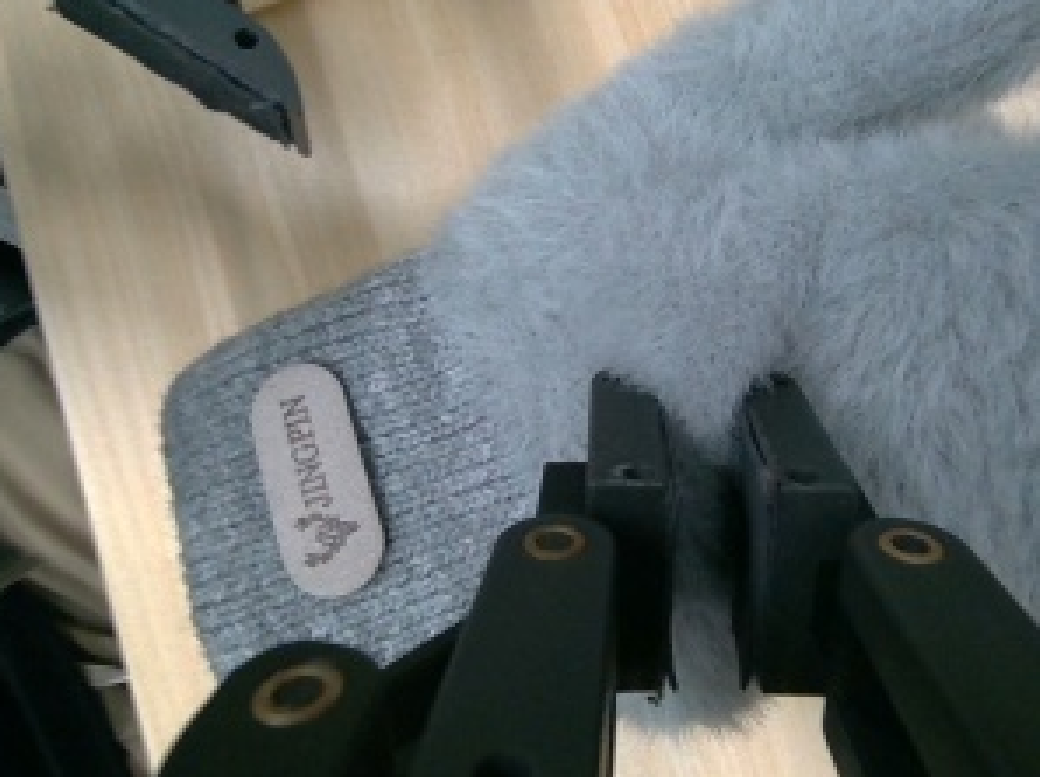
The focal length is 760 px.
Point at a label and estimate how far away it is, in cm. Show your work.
Position in the image: (320, 498)
Endpoints: (287, 367), (343, 591)
Apparent span = √((343 - 287)² + (591 - 367)²) = 231 px
Real span ≈ 3.2 cm
Depth = focal length × real span / apparent span = 760 × 3.2 / 231 = 10.5 cm
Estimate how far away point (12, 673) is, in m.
0.303
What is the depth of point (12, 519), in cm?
32.4
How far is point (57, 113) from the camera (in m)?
0.222
